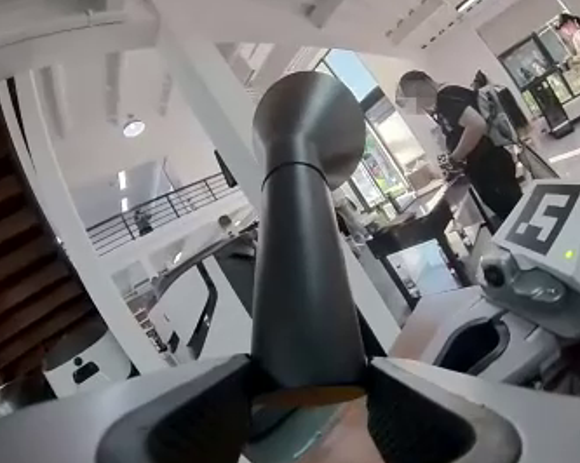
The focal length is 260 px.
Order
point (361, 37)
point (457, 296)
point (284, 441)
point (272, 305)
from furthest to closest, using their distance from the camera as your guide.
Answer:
point (361, 37), point (284, 441), point (457, 296), point (272, 305)

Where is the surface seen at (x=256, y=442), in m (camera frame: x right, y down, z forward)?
(-0.203, 1.203, 1.254)

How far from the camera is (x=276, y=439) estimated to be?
120.8 centimetres

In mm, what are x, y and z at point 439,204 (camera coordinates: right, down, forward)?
(865, -158, 1378)

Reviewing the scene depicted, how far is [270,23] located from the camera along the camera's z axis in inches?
73.07

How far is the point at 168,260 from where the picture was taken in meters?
6.338

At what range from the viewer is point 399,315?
1877 mm

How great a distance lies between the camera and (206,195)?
7.058m

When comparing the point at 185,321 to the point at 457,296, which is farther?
the point at 185,321

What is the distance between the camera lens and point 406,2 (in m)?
2.653

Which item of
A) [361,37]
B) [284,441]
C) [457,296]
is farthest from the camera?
[361,37]

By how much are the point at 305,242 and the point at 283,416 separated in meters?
1.595

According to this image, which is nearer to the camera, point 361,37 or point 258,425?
point 258,425

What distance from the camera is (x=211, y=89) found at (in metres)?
1.208

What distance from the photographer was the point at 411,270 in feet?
5.861

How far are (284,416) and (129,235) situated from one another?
5982 millimetres

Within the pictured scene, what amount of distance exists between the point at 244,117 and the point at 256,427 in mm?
1653

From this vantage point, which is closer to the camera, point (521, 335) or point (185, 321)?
point (521, 335)

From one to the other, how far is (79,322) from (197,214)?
4.834 m

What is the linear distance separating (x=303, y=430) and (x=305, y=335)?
145.7 cm

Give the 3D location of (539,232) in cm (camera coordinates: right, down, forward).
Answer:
(15.6, 0.1, 12.6)

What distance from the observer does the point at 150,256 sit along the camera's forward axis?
236.75 inches

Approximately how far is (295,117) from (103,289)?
3.661 feet
